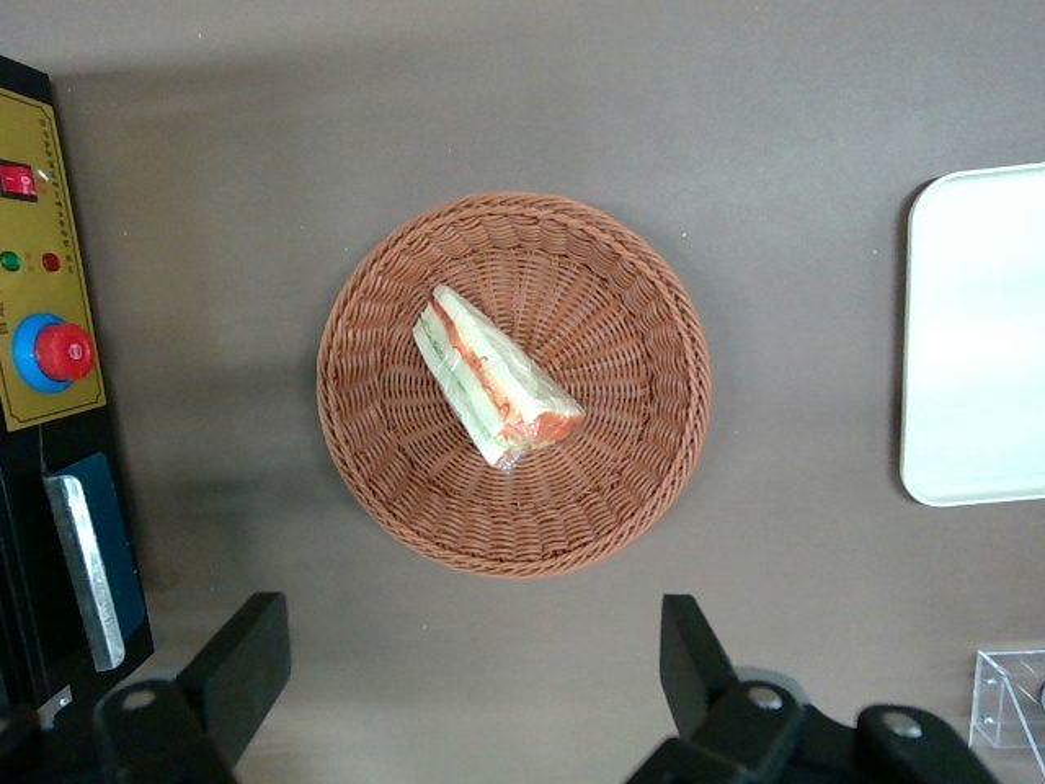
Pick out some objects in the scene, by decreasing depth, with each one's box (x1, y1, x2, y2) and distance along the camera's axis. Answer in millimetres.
- clear acrylic box: [968, 650, 1045, 776]; 575 mm
- white tray: [901, 163, 1045, 506]; 510 mm
- brown wicker basket: [318, 193, 710, 578]; 490 mm
- black yellow control box: [0, 87, 104, 431]; 458 mm
- wrapped sandwich: [413, 286, 585, 470]; 406 mm

